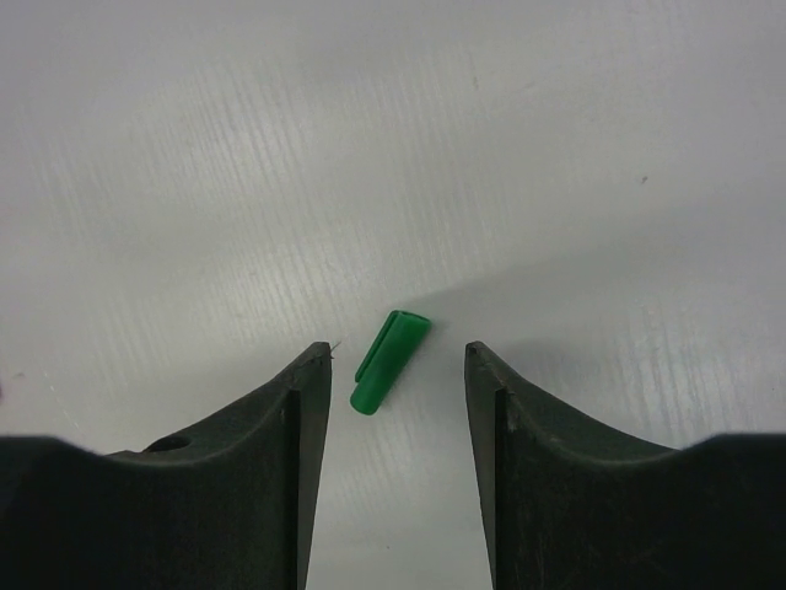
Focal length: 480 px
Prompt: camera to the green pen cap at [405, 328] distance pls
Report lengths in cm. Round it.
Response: 16

